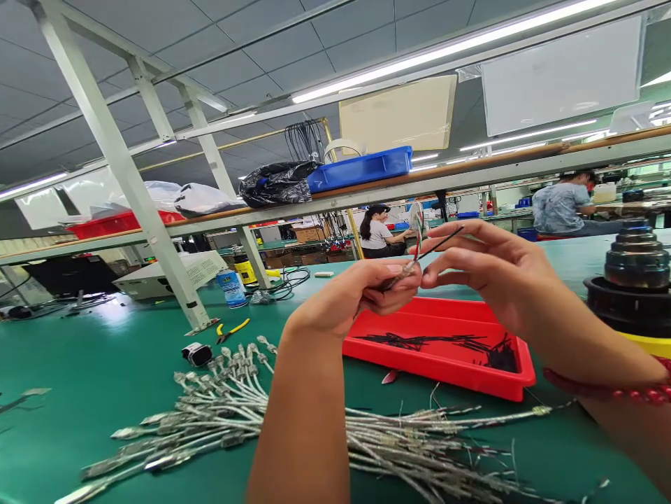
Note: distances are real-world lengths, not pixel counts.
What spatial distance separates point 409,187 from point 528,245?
14.33 inches

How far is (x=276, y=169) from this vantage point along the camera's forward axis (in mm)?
518

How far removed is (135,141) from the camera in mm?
2797

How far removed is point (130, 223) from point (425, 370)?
1.00 m

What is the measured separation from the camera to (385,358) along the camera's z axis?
1.163 feet

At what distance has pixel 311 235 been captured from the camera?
12.645 feet

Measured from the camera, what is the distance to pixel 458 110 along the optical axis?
2.44 meters

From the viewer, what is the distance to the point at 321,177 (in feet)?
1.57

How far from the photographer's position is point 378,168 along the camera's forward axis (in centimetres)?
44.3

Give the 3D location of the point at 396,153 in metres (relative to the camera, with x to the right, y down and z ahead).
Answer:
(0.122, -0.260, 0.425)

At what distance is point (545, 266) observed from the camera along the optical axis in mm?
139

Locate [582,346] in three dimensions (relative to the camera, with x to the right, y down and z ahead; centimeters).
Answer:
(14.8, 7.5, 12.3)

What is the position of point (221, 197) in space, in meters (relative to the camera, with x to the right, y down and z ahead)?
(-0.324, -0.207, 0.645)

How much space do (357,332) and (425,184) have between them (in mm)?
468

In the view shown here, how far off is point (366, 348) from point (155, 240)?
70.3 cm

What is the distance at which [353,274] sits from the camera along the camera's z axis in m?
0.16

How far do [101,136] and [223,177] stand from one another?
0.41 m

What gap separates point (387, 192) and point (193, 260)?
4.768 ft
